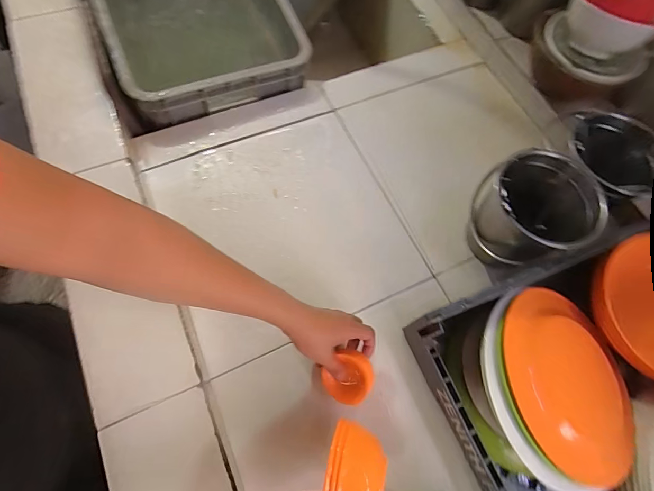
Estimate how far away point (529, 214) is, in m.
0.486
